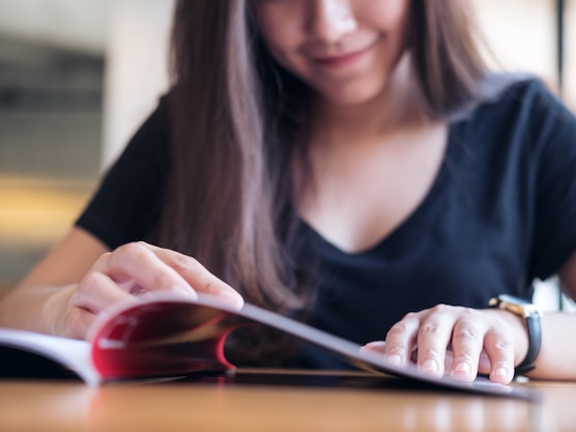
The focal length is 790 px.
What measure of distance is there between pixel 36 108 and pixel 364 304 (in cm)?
360

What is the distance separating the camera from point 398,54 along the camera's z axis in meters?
0.97

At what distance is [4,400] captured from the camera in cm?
37

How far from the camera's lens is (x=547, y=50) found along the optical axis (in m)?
3.30

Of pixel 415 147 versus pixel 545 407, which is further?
pixel 415 147

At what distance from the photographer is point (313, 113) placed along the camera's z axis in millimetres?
1101

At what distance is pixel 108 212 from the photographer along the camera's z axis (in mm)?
1037

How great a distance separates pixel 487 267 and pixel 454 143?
0.18m

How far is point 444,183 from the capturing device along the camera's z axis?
3.25ft

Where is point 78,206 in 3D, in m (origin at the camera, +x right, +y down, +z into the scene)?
(-1.06, -0.05, 4.02)

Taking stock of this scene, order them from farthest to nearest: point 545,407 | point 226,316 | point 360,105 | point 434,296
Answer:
point 360,105 > point 434,296 > point 226,316 > point 545,407

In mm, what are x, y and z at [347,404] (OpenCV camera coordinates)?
(28, 89, 375)

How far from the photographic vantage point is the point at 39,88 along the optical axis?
4.19 meters

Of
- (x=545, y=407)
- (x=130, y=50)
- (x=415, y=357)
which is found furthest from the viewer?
(x=130, y=50)

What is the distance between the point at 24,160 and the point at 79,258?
10.9ft

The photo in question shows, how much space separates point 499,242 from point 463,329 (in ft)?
1.44

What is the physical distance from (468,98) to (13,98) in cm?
363

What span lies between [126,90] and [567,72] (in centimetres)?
203

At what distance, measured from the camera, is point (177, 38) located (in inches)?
40.4

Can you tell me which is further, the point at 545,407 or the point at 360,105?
the point at 360,105

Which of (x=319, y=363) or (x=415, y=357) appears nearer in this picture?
(x=415, y=357)

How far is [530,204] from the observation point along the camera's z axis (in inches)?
38.5

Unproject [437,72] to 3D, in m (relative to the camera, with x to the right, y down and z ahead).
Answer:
(0.19, -0.18, 0.98)
